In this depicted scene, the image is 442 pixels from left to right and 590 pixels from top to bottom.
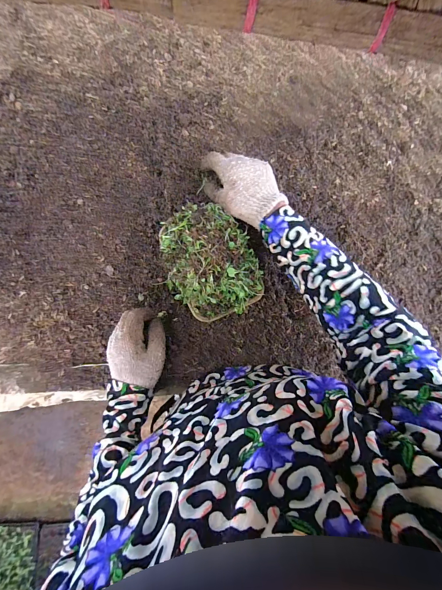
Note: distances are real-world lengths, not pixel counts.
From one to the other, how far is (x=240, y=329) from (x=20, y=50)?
0.614 m

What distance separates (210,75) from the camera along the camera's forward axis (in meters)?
0.493

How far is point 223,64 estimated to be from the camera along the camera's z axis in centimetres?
49.5

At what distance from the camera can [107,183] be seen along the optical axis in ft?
1.483

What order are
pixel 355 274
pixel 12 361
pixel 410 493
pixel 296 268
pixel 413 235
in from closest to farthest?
pixel 410 493 → pixel 355 274 → pixel 296 268 → pixel 12 361 → pixel 413 235

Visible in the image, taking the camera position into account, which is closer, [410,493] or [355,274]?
[410,493]

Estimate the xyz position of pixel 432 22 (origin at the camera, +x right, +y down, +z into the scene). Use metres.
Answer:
(0.093, -0.120, 0.120)

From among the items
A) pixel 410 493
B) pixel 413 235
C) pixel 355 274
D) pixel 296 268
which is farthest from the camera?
pixel 413 235

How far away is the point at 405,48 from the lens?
128mm

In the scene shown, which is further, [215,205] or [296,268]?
[215,205]

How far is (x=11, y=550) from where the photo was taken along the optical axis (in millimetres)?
1136

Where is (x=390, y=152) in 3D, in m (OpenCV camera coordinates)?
(0.311, -0.260, 0.499)

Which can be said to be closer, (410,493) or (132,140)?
(410,493)

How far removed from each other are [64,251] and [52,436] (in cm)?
121.8

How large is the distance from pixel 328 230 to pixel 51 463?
5.054ft

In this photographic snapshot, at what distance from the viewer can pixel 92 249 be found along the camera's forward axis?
1.451ft

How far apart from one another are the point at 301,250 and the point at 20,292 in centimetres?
44.1

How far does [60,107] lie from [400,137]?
611 millimetres

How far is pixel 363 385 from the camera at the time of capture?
0.277 meters

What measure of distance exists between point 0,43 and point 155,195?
0.387 m

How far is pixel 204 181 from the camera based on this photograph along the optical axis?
46.9cm

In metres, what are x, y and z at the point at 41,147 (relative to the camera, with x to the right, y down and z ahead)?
(-0.296, -0.243, 0.450)

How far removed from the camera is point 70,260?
444 millimetres
